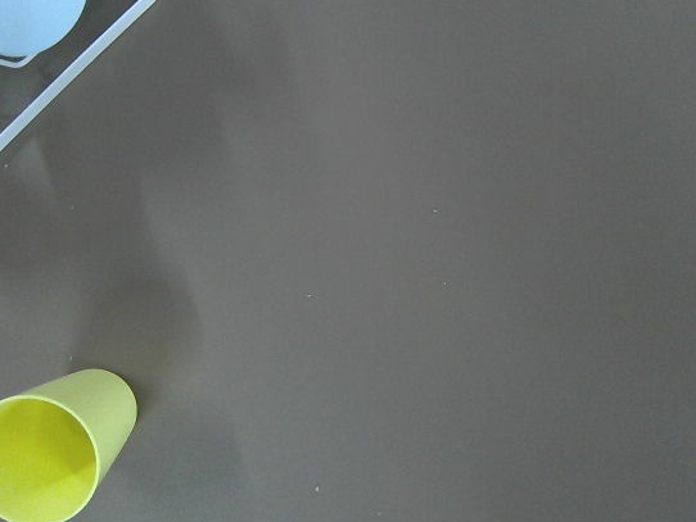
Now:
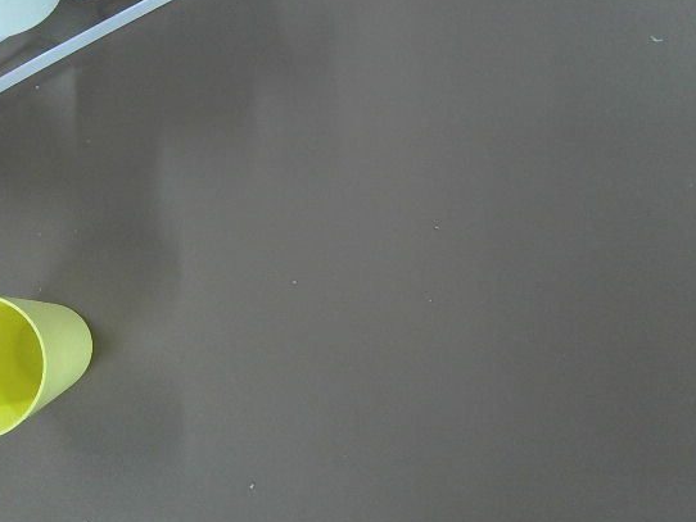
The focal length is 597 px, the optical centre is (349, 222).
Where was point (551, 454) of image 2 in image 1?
[586, 398]
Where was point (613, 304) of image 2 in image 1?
[621, 244]
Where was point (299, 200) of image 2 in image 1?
[291, 215]
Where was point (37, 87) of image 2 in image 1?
[7, 165]
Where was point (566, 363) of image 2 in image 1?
[585, 311]
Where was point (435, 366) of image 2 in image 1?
[459, 342]
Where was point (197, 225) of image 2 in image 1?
[199, 262]
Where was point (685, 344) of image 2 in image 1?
out of view
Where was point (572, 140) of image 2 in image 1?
[549, 88]
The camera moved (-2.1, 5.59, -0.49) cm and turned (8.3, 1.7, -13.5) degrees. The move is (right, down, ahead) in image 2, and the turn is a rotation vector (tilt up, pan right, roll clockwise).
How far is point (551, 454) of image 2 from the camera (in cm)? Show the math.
Same point in image 1: (586, 398)
Lens distortion: small
With the camera's turn undone = (586, 398) rotated by (-8.3, -1.7, 13.5) degrees = (520, 546)
Parallax in y = 546 − 454 = 92 px
Pixels from centre = 546 − 222 = 324 px
Depth = (focal length × move down − pixels from centre × move ahead) / parallax = (597 × 5.59 − 324 × (-0.49)) / 92 = (3337.23 − (-158.76)) / 92 = 3495.99 / 92 = 38.0 cm
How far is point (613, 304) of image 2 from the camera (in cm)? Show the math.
Same point in image 1: (621, 244)
Lens distortion: small
With the camera's turn undone = (621, 244) rotated by (-8.3, -1.7, 13.5) degrees = (583, 392)
Parallax in y = 392 − 304 = 88 px
Pixels from centre = 392 − 222 = 170 px
Depth = (focal length × move down − pixels from centre × move ahead) / parallax = (597 × 5.59 − 170 × (-0.49)) / 88 = (3337.23 − (-83.3)) / 88 = 3420.53 / 88 = 38.9 cm
